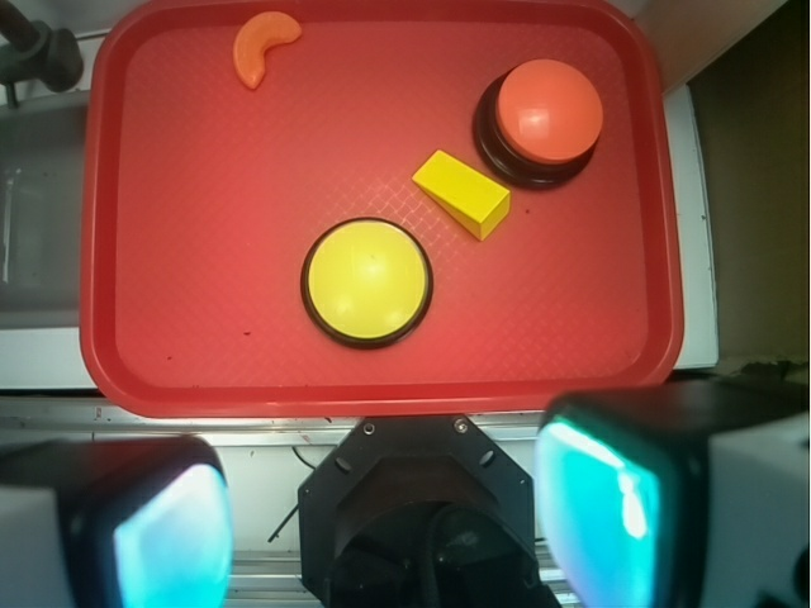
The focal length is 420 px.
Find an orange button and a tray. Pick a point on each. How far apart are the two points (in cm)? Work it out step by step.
Orange button: at (548, 107), depth ≈ 27.4 cm
Tray: at (191, 367), depth ≈ 30.0 cm
Gap in the image plane ≈ 30.7 cm
Depth gap = 30.0 - 27.4 = 2.6 cm
Straight-line distance = sqrt(gap in the image plane^2 + depth gap^2) = sqrt(30.7^2 + 2.6^2) = 30.8 cm
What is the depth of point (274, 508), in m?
0.30
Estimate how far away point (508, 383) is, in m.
0.30
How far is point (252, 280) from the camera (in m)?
0.30
